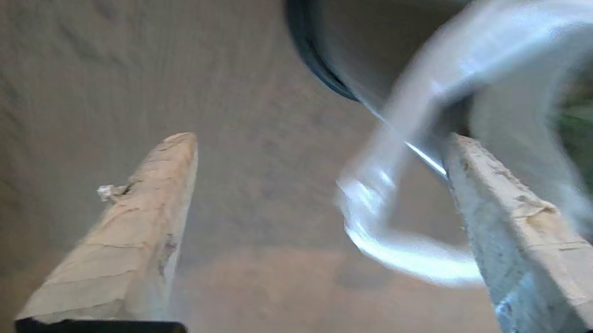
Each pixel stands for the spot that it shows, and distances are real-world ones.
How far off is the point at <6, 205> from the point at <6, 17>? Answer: approximately 21.6 cm
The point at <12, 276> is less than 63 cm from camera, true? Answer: yes
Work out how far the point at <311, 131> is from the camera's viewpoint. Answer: approximately 46.8 cm
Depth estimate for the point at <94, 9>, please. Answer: approximately 35.2 cm
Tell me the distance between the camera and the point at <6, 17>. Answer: approximately 33.8 cm
